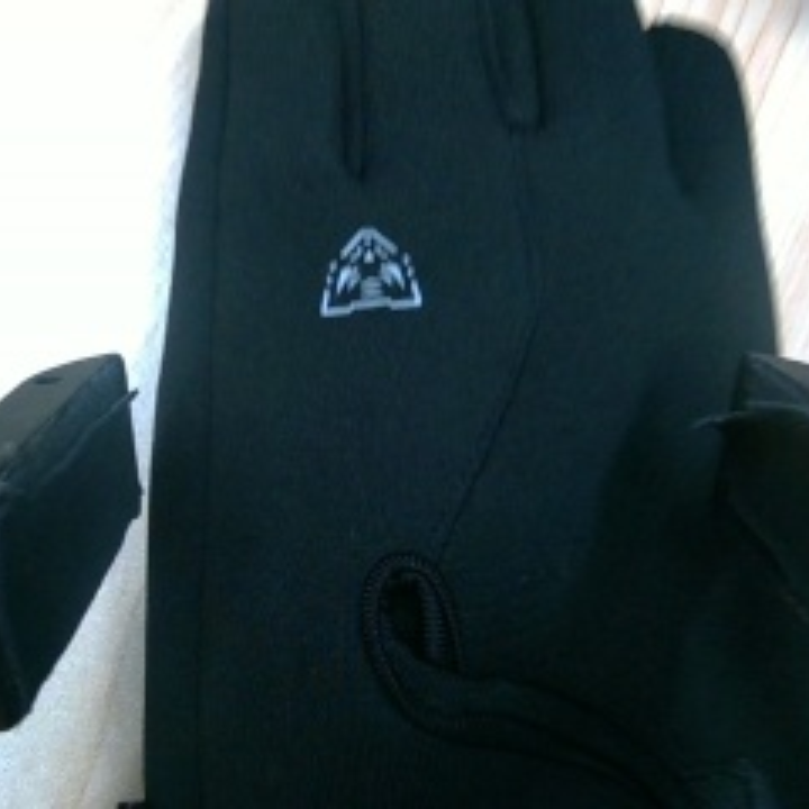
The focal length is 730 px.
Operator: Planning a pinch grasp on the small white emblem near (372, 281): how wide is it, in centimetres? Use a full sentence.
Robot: The estimated width of the small white emblem near (372, 281) is 1.5 cm.
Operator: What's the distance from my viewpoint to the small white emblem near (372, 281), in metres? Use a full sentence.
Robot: From where the picture was taken, the small white emblem near (372, 281) is about 0.125 m away.
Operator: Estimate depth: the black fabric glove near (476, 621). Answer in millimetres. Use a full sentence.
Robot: Relative to the camera, the black fabric glove near (476, 621) sits at a depth of 105 mm.
